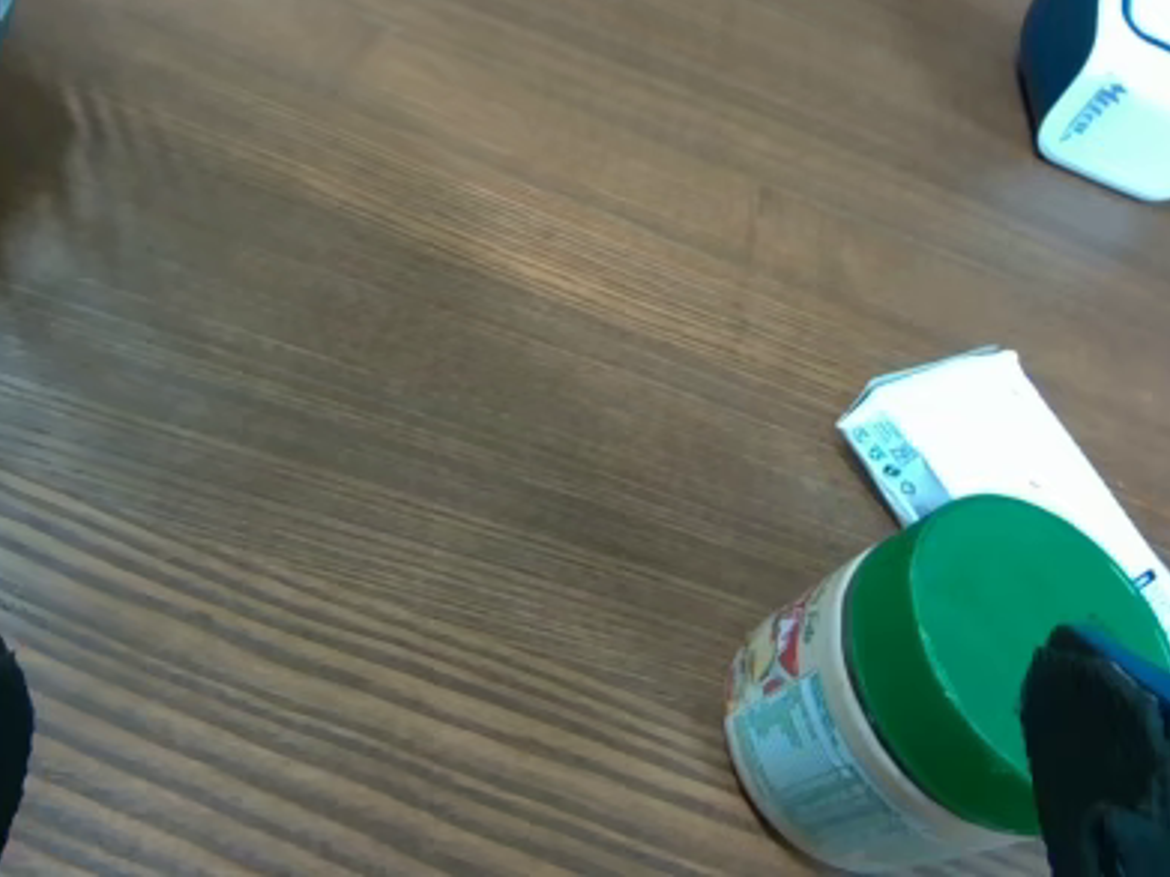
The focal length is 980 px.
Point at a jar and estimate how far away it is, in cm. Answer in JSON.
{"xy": [872, 725], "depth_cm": 19.9}
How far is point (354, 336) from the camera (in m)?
0.29
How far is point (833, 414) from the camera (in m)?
0.34
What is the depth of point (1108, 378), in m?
0.40
